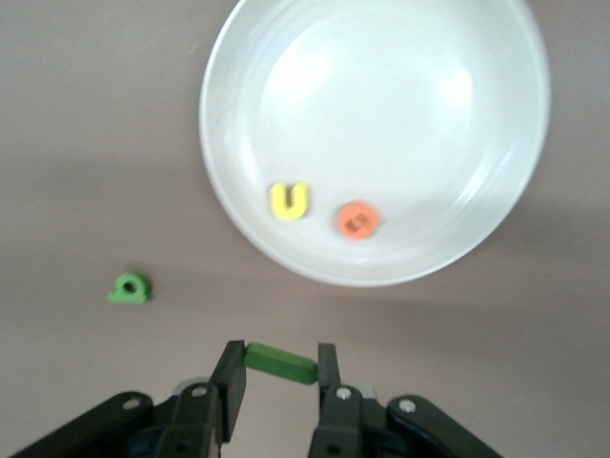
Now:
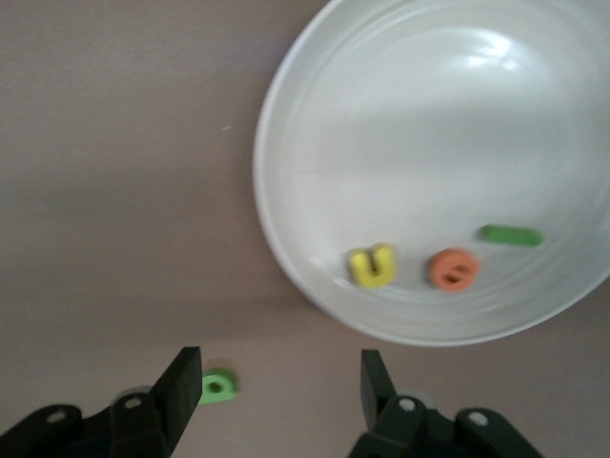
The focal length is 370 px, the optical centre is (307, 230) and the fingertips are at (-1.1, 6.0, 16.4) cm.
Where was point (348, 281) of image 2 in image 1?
[266, 210]
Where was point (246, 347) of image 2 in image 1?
[167, 256]
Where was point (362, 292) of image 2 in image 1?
[276, 222]
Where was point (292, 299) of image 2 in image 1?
[219, 221]
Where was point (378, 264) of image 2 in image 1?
[293, 199]
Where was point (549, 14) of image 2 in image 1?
[462, 11]
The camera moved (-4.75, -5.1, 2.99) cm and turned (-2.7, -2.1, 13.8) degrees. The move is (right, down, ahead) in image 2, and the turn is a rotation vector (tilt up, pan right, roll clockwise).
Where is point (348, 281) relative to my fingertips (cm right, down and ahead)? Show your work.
Match in image 1: (266, 210)
Lens distortion: small
Without the rotation = (266, 210) rotated by (2.7, 2.1, -13.8) degrees = (274, 201)
Parallax in y = 201 - 281 = -80 px
Pixels from centre = 201 - 230 = -29 px
Depth = (focal length * move down - pixels from centre * move ahead) / parallax = (370 * (-5.1) - (-29) * 2.99) / (-80) = (-1887 - (-86.71)) / (-80) = -1800.29 / (-80) = 22.5 cm
Right of the camera = (x - centre x) * depth / focal length = (348 - 307) * 22.5 / 370 = 2.5 cm
Down from the camera = (y - centre y) * depth / focal length = (281 - 230) * 22.5 / 370 = 3.1 cm
Offset = (right, down, depth) - fingertips = (2.5, 3.1, 22.5) - (-1.1, 6.0, 16.4) = (3.6, -2.9, 6.1) cm
Between the fingers? no
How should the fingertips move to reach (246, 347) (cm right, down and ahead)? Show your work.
Match in image 1: (167, 256)
Lens distortion: small
Without the rotation = (167, 256) rotated by (2.7, 2.1, -13.8) degrees = (191, 269)
Parallax in y = 269 - 347 = -78 px
Pixels from centre = 269 - 230 = 39 px
Depth = (focal length * move down - pixels from centre * move ahead) / parallax = (370 * (-5.1) - 39 * 2.99) / (-78) = (-1887 - 116.61) / (-78) = -2003.61 / (-78) = 25.7 cm
Right of the camera = (x - centre x) * depth / focal length = (246 - 307) * 25.7 / 370 = -4.2 cm
Down from the camera = (y - centre y) * depth / focal length = (347 - 230) * 25.7 / 370 = 8.1 cm
Offset = (right, down, depth) - fingertips = (-4.2, 8.1, 25.7) - (-1.1, 6.0, 16.4) = (-3.1, 2.1, 9.3) cm
Between the fingers? no
